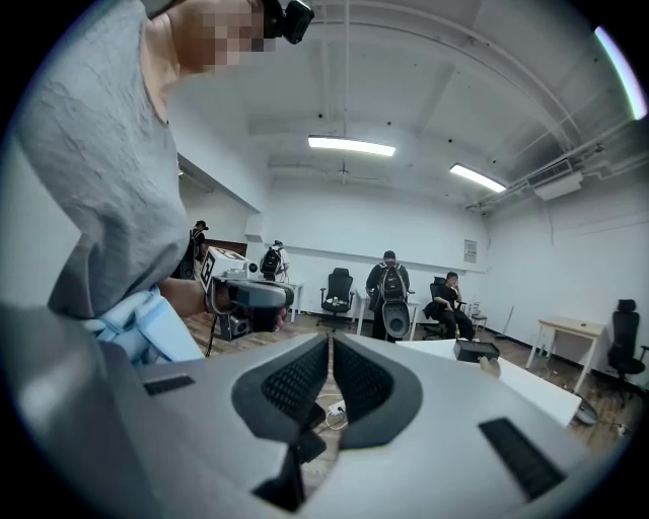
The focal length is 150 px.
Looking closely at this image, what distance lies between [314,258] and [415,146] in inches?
112.81

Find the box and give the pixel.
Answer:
(477, 350)

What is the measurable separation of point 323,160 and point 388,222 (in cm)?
187.4

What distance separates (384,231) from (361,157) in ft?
5.155

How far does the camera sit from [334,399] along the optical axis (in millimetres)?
1142

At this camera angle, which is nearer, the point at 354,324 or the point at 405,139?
the point at 405,139

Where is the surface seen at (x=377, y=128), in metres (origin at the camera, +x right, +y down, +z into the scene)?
(0.766, -2.007, 1.926)

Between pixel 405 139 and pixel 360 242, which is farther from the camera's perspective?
pixel 360 242

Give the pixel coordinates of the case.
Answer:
(492,365)

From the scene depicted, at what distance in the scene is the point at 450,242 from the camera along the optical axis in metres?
3.065

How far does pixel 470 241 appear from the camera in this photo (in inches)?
119.28

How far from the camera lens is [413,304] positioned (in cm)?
224.4

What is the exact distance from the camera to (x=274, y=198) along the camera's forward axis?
3.280 metres

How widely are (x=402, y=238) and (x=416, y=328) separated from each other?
1989mm

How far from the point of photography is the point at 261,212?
3057mm

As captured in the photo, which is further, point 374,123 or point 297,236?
point 297,236

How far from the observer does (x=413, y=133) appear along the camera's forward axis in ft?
6.057

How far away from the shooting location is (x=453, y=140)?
5.562ft

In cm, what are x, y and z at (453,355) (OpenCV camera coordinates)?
(73.0, 57.5, 65.5)
